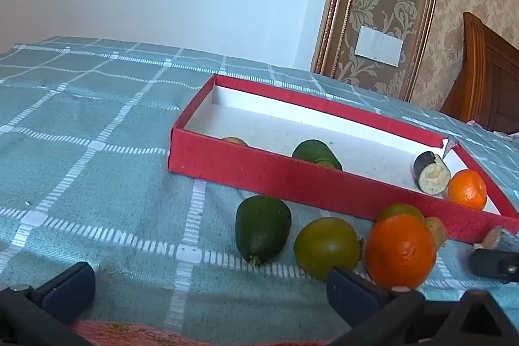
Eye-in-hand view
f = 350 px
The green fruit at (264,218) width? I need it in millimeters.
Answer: 29 millimeters
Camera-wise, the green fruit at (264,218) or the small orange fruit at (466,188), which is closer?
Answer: The green fruit.
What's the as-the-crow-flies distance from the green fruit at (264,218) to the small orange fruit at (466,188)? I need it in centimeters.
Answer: approx 22.5 centimeters
